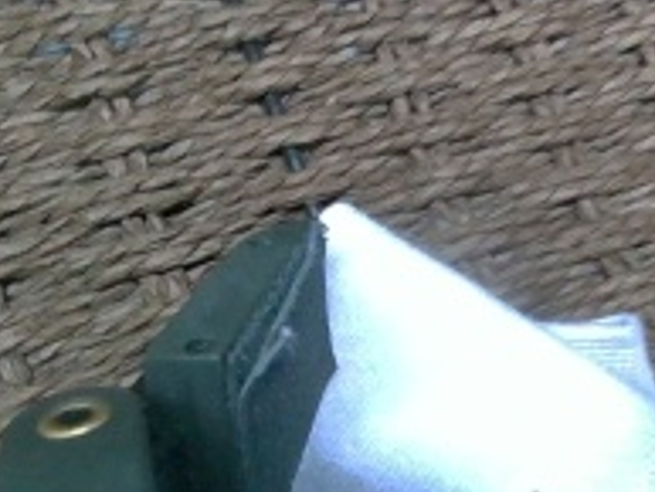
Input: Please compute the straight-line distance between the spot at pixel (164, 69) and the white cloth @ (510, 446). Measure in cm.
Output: It's about 8.9 cm.
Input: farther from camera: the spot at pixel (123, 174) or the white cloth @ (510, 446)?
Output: the spot at pixel (123, 174)
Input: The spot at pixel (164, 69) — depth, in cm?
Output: Roughly 13.8 cm.
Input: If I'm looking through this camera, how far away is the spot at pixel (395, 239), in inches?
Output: Somewhere near 4.2 in.
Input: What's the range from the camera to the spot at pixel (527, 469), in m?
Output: It's 0.099 m away.
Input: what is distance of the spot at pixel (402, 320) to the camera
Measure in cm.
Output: I'd say 10.5 cm.
